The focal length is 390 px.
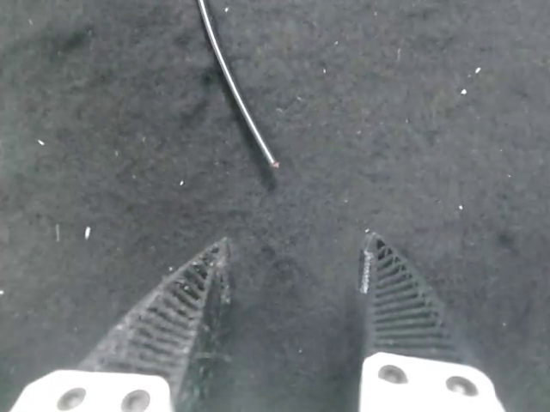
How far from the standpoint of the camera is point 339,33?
150mm

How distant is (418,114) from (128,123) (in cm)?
11.0

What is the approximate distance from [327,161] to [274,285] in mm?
50

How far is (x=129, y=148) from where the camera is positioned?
0.475 ft

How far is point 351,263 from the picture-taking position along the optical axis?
0.145 meters

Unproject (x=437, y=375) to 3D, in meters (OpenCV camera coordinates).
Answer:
(0.033, 0.034, 0.076)

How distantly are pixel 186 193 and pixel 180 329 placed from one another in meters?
0.063

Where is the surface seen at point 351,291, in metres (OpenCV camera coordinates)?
(0.030, 0.034, 0.145)

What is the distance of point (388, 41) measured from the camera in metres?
0.151

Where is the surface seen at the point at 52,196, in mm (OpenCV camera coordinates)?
(-79, -2, 143)

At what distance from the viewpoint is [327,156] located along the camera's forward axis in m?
0.147

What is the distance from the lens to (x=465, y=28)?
0.501 ft

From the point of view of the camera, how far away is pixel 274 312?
0.470 feet

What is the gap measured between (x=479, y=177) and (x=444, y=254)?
32mm

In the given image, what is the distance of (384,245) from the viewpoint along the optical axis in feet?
0.411

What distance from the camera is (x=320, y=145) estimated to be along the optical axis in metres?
0.147

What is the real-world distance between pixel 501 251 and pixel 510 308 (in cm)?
2.1

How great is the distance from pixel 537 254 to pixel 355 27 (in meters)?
0.111

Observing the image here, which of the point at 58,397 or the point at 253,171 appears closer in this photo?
the point at 58,397

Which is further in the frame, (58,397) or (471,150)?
(471,150)
